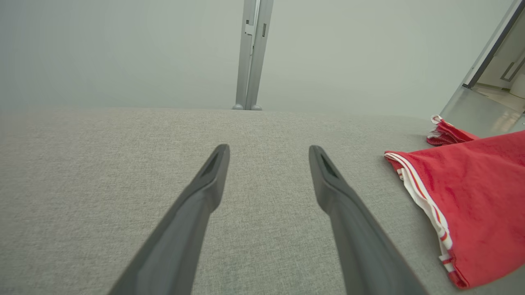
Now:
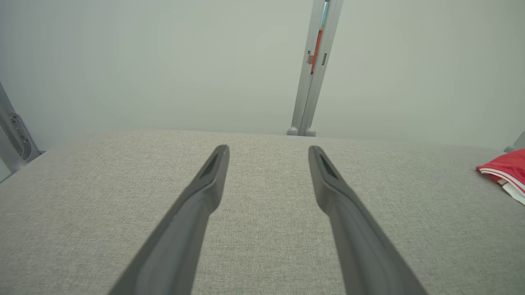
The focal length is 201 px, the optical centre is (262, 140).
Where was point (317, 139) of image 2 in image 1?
[252, 110]
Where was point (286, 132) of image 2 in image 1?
[232, 107]
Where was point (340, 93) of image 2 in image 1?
[283, 66]
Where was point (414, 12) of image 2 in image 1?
out of view
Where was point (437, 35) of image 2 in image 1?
[371, 9]
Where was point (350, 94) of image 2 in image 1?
[292, 68]
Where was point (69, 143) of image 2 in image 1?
out of view
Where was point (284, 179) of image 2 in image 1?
[205, 149]
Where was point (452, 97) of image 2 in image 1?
[385, 72]
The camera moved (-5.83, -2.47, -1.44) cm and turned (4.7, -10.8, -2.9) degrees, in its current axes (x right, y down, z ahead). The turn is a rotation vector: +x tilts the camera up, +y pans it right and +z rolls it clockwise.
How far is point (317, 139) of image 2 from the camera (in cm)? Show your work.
Same point in image 1: (252, 110)
Lens distortion: small
Corrected for the turn = (252, 110) rotated by (-4.7, 10.8, 2.9) degrees = (291, 127)
Shift in x = 291 - 317 = -26 px
Pixels from centre = 291 - 262 = 29 px
Depth = (focal length * move right - pixels from centre * move ahead) / shift = (201 * (-5.83) - 29 * (-1.44)) / (-26) = (-1171.83 - (-41.76)) / (-26) = -1130.07 / (-26) = 43.5 cm
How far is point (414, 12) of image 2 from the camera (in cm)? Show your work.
Same point in image 1: out of view, so can't triangulate
Depth by eye ≈ 55.7 cm
